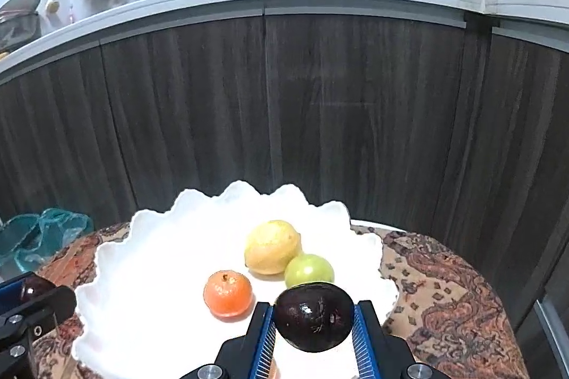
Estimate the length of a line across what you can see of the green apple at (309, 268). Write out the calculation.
Real size ≈ 4.3 cm
Edge pixels: (284, 271), (331, 266)
Size in pixels = √((331 − 284)² + (271 − 266)²) = 47 px
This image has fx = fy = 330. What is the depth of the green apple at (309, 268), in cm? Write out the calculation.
Distance from the camera = focal length × real size / size in pixels = 330 × 4.3 / 47 = 30.2 cm
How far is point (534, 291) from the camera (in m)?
0.394
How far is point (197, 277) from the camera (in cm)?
33.4
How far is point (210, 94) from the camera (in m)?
0.634
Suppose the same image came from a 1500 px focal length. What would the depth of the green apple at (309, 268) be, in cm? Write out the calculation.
Distance from the camera = focal length × real size / size in pixels = 1500 × 4.3 / 47 = 137.2 cm
